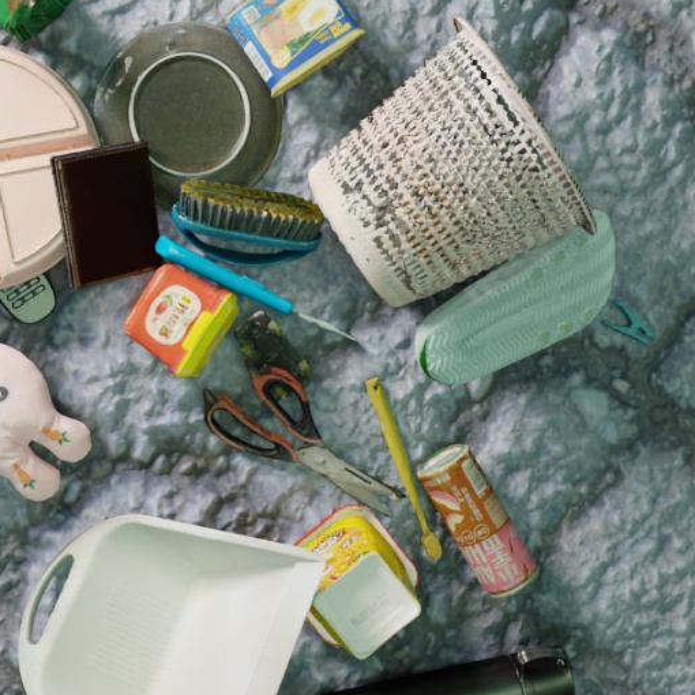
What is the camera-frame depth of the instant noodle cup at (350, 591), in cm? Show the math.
Edge pixels: (310, 530), (395, 634)
Actual size parallel to the image plane ~ 12.6 cm
Apparent size = sqrt((395 - 310)**2 + (634 - 530)**2) = 134 px
Focal length ~ 1250 px
Distance from the camera = focal length * actual size / apparent size = 1250 * 12.6 / 134 = 117.5 cm
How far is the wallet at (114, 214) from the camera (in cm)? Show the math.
Edge pixels: (98, 147), (119, 278)
Actual size parallel to the image plane ~ 12.1 cm
Apparent size = sqrt((119 - 98)**2 + (278 - 147)**2) = 133 px
Distance from the camera = focal length * actual size / apparent size = 1250 * 12.1 / 133 = 113.7 cm
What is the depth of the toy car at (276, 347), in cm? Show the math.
Edge pixels: (246, 318), (304, 392)
Actual size parallel to the image plane ~ 8.9 cm
Apparent size = sqrt((304 - 246)**2 + (392 - 318)**2) = 94 px
Distance from the camera = focal length * actual size / apparent size = 1250 * 8.9 / 94 = 118.4 cm
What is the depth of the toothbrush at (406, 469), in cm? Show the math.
Edge pixels: (371, 378), (437, 559)
Actual size parallel to the image plane ~ 18.9 cm
Apparent size = sqrt((437 - 371)**2 + (559 - 378)**2) = 193 px
Distance from the camera = focal length * actual size / apparent size = 1250 * 18.9 / 193 = 122.4 cm
